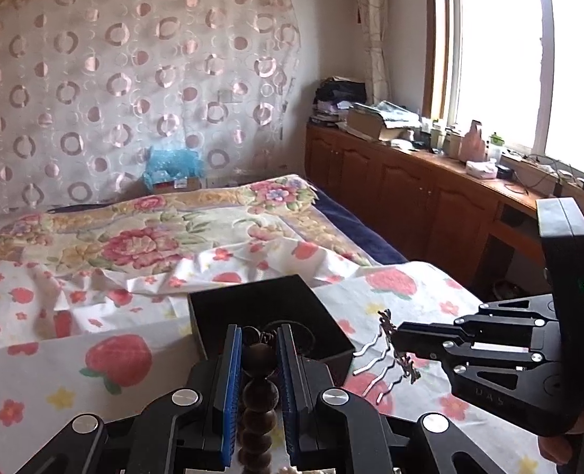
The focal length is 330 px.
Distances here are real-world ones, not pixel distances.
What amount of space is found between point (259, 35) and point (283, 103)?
1.682 ft

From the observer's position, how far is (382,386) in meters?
0.300

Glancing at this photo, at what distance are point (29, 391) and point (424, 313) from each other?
1.600 ft

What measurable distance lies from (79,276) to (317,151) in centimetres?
182.0

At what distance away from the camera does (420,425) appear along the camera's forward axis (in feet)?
0.208

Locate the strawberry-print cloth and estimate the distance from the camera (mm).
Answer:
(133, 397), 257 mm

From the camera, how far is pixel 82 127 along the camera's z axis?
61.87 inches

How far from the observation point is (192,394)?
0.237ft

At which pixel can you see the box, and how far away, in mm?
(223, 307), 336 mm

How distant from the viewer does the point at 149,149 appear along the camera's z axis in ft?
6.152

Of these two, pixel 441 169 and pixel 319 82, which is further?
pixel 319 82

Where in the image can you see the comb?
(388, 324)

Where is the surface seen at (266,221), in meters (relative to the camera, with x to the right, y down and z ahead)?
(-0.100, -0.059, 1.265)

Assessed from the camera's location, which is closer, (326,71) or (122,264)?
(122,264)

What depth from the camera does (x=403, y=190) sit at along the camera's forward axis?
1.649 m

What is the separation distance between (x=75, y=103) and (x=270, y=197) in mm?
1315

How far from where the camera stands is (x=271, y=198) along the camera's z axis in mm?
1438

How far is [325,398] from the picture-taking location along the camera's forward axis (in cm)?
7.3

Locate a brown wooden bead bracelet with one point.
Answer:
(258, 423)

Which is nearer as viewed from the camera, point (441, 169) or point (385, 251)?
point (385, 251)

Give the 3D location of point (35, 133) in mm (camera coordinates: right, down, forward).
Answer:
(-1497, -649, 1419)
